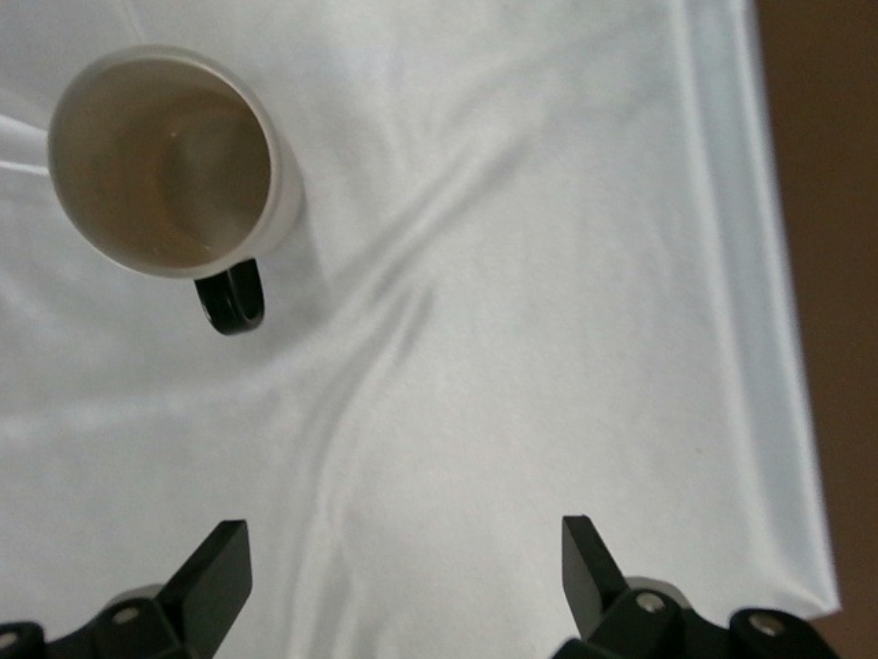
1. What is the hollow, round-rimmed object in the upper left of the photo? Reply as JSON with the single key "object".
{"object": "mug"}
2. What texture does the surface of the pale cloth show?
Soft wrinkles and creases
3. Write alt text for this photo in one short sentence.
A white mug with a black handle sits on a wrinkled white cloth in front of a black two-fingered gripper.
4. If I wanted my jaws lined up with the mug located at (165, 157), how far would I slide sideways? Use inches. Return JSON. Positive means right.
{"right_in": -5.6}
